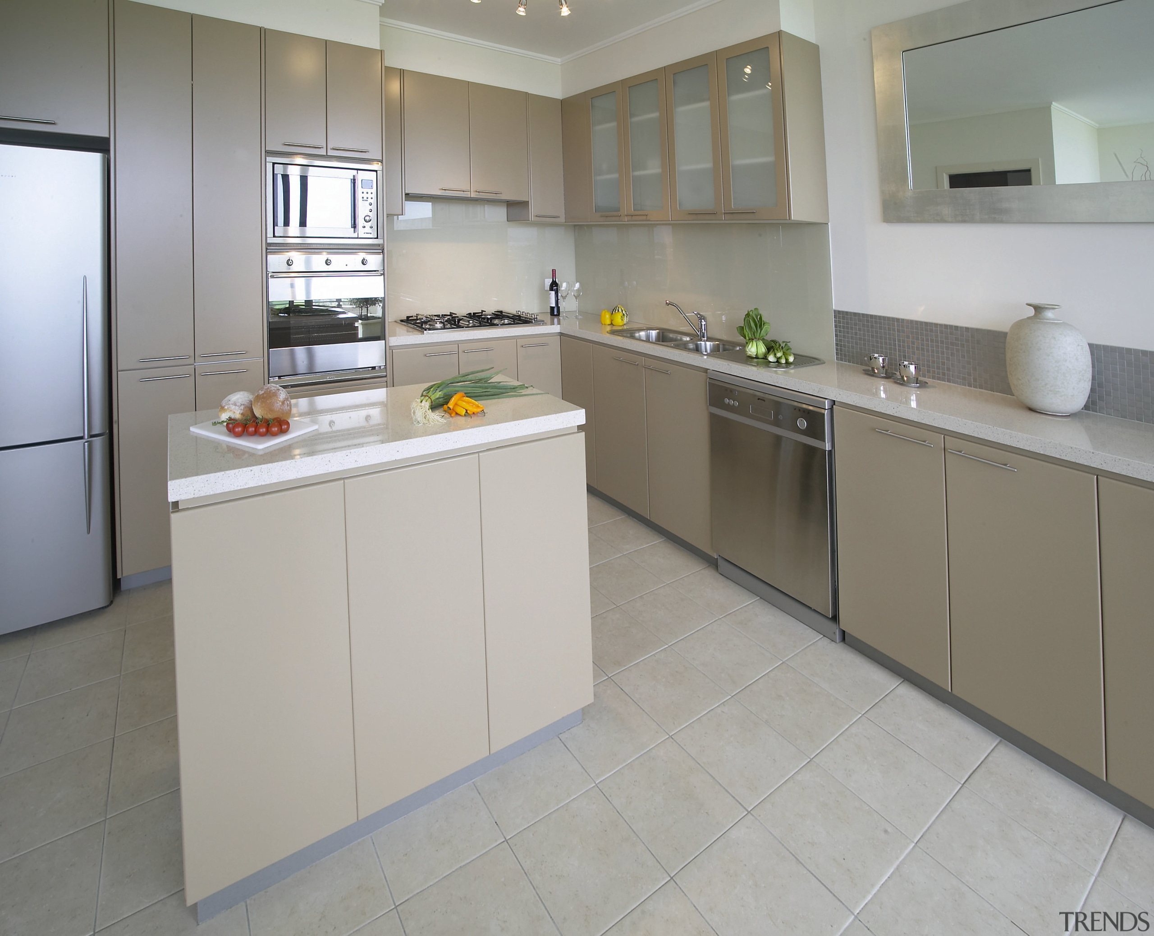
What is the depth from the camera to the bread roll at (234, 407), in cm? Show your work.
Edge pixels: (218, 408), (253, 408)
Real span across the view ≈ 9.0 cm
Apparent span = 253 - 218 = 35 px
Focal length ≈ 680 px
Distance from the camera = focal length · real span / apparent span = 680 · 9.0 / 35 = 174.9 cm
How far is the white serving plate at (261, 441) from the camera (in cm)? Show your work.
Edge pixels: (191, 433), (316, 429)
Real span across the view ≈ 32.2 cm
Apparent span = √((316 - 191)² + (433 - 429)²) = 125 px
Distance from the camera = focal length · real span / apparent span = 680 · 32.2 / 125 = 175.2 cm
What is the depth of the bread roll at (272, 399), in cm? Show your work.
Edge pixels: (252, 403), (291, 403)
Real span across the view ≈ 10.1 cm
Apparent span = 291 - 252 = 39 px
Distance from the camera = focal length · real span / apparent span = 680 · 10.1 / 39 = 176.1 cm
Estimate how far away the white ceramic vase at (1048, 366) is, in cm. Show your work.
Edge pixels: (1050, 304), (1050, 415)
Real span across the view ≈ 33.4 cm
Apparent span = 415 - 304 = 111 px
Distance from the camera = focal length · real span / apparent span = 680 · 33.4 / 111 = 204.6 cm
